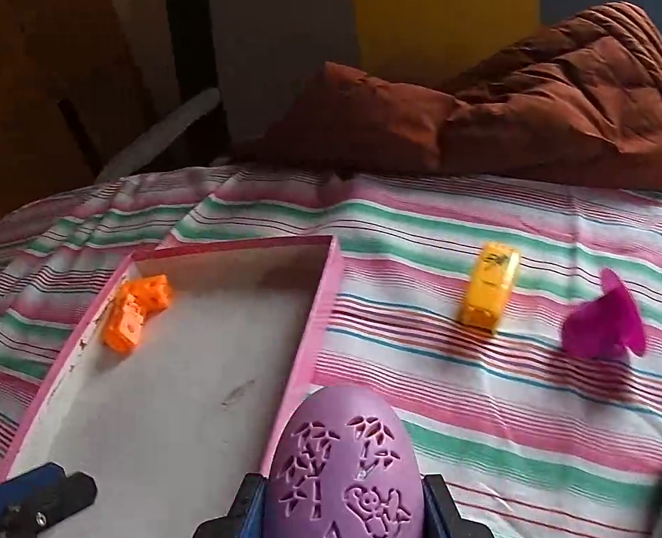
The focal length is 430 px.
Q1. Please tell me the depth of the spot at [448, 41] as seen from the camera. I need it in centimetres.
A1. 77.2 cm

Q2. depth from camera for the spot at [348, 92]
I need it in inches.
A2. 14.6 in

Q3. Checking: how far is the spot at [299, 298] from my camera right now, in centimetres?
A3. 28.6 cm

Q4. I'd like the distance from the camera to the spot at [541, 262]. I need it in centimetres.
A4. 28.2 cm

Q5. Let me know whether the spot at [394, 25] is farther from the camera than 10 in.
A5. yes

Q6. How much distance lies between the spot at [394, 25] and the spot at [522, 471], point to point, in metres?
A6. 0.879 m

